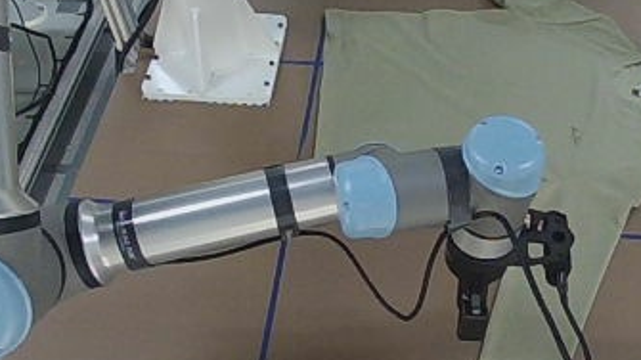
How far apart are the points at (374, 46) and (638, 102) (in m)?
0.553
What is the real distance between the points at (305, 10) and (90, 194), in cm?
63.4
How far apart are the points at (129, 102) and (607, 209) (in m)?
0.941
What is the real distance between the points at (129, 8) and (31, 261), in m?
0.937
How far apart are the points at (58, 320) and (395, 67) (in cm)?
80.2
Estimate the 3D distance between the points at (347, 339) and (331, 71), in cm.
60.9
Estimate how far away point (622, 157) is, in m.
1.323
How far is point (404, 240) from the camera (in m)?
1.225
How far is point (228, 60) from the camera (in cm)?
142.9
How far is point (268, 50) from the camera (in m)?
1.461
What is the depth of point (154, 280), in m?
1.177
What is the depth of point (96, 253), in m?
0.724
